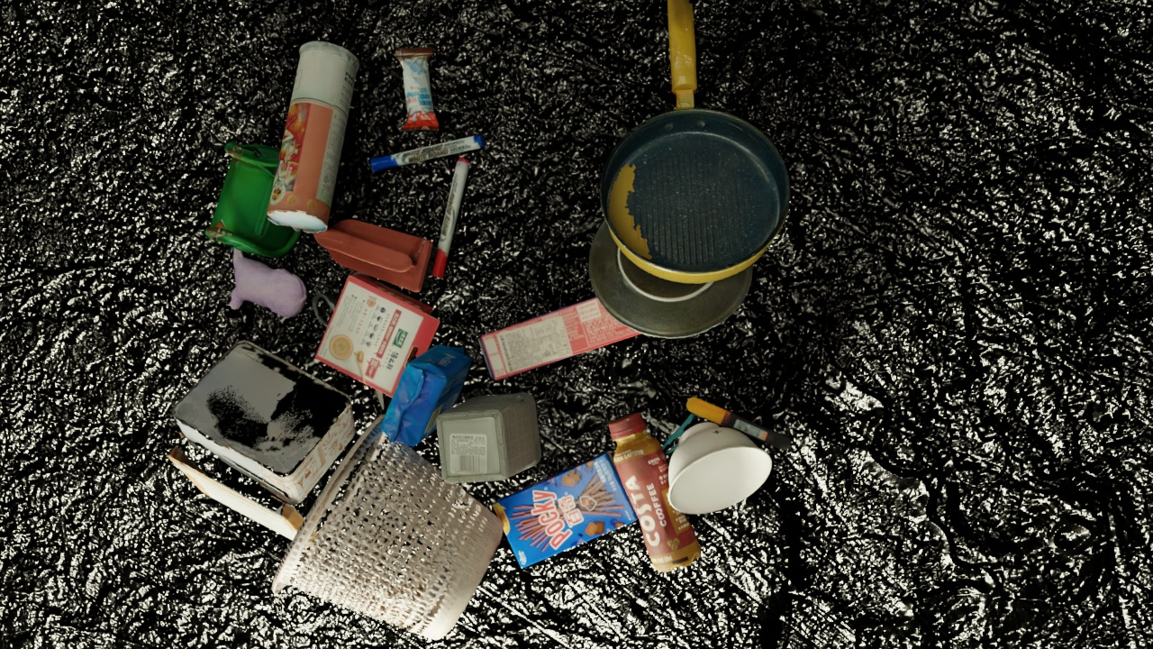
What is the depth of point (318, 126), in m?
0.94
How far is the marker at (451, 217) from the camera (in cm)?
100.0
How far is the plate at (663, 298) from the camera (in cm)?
89.5
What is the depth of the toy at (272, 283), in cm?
105.2
